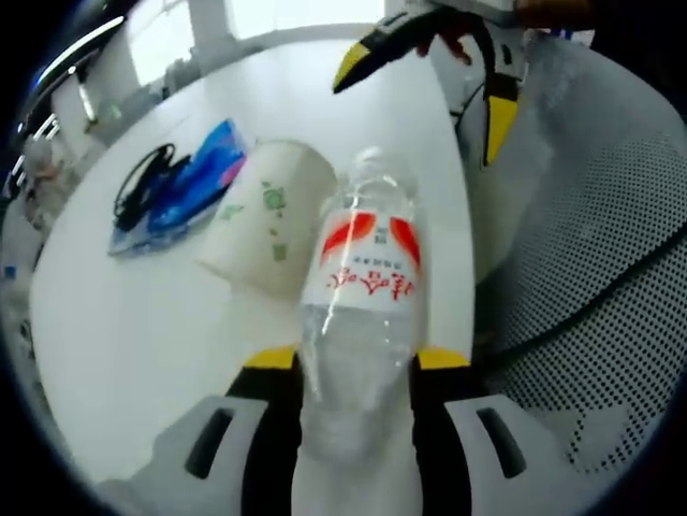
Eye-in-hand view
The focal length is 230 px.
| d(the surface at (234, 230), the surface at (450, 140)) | 10.8 in. |
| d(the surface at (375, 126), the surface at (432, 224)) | 6.7 in. |
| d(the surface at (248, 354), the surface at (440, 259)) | 5.7 in. |
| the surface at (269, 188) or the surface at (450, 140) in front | The surface at (269, 188). |
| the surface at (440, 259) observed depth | 6.2 in. |
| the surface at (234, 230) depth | 4.1 in. |
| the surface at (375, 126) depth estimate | 10.4 in. |
